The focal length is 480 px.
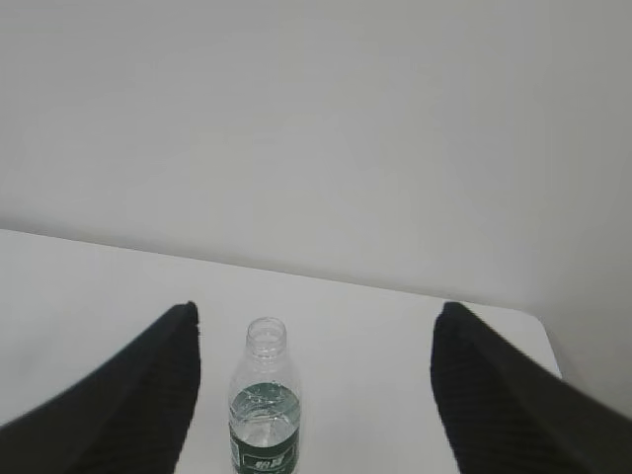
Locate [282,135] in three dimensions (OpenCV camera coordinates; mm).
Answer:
(-41, -97, 558)

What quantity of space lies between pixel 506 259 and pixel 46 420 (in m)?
0.599

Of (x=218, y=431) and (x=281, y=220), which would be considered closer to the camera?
(x=218, y=431)

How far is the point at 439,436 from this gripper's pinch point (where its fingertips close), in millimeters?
414

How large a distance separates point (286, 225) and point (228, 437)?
0.879ft

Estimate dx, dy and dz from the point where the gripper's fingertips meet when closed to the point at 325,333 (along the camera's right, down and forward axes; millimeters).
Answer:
(10, 109, 454)

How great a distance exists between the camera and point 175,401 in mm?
100

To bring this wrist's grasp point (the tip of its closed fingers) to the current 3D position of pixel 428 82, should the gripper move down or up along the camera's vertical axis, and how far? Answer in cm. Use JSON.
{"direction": "up", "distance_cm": 16.5}

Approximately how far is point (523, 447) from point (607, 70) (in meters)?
0.486

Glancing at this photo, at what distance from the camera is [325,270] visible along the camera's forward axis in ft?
2.178

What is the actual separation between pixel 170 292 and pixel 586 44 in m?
0.525

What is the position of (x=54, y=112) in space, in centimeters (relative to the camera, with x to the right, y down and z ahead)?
(-31.8, -13.0, 59.1)

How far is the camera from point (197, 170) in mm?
606

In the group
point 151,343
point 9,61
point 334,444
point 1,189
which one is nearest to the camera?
point 151,343

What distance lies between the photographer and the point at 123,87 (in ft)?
1.822

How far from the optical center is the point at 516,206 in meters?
0.561

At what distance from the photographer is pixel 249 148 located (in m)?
0.575

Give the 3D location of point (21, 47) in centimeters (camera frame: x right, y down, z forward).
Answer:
(-33.3, -19.3, 54.7)

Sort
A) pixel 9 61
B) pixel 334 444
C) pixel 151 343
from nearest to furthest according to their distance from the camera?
pixel 151 343, pixel 334 444, pixel 9 61

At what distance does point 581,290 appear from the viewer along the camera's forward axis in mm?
610

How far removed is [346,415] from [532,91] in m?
0.370

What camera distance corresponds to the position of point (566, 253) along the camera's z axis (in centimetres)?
58.3

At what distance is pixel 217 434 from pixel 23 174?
0.448m

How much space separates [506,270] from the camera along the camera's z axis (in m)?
0.614

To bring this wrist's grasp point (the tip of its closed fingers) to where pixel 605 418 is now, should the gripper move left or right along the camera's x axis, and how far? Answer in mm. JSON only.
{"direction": "right", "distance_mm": 43}

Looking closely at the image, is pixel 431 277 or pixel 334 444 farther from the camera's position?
pixel 431 277

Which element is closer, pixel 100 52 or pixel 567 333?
pixel 100 52
